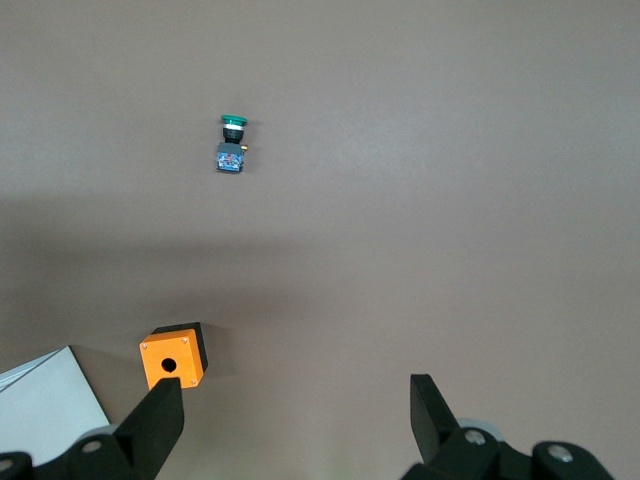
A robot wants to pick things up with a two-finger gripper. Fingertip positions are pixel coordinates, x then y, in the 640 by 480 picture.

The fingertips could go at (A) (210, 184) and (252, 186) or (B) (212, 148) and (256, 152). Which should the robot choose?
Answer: B

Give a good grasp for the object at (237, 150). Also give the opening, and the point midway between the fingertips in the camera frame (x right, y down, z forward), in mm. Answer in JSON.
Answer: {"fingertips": [[215, 141], [254, 147]], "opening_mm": 58, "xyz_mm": [-130, -144, 574]}

